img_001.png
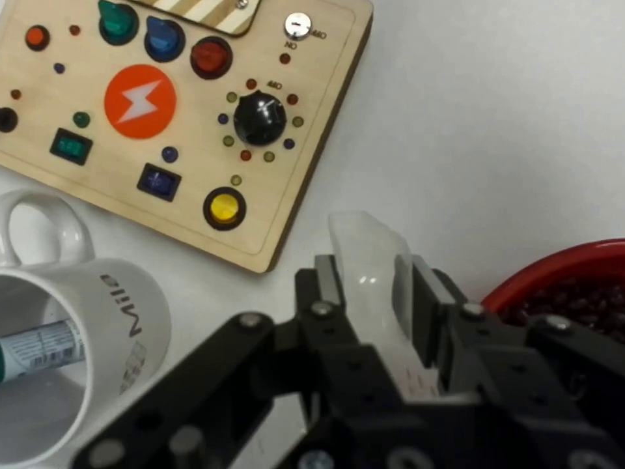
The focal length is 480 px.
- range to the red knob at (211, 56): 24.2 cm.
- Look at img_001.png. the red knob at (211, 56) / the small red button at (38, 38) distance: 9.9 cm.
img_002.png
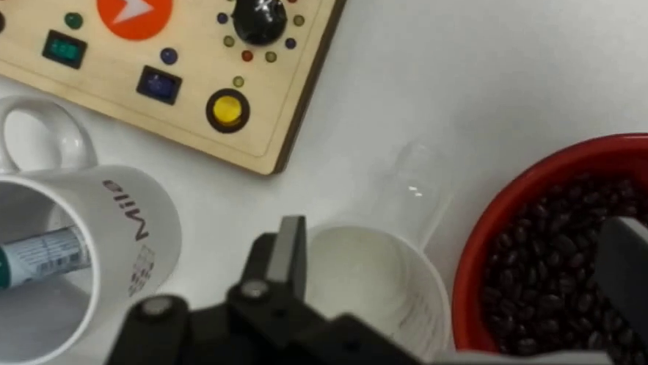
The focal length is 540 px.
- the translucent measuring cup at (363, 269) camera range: 31.3 cm.
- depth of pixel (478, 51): 29.2 cm.
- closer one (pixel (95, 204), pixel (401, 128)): Pixel (95, 204).
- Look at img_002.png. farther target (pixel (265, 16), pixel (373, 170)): Pixel (373, 170).
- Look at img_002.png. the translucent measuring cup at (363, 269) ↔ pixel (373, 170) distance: 5.8 cm.
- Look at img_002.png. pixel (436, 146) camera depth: 29.9 cm.
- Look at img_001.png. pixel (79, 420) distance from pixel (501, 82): 26.4 cm.
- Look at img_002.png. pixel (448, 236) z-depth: 30.3 cm.
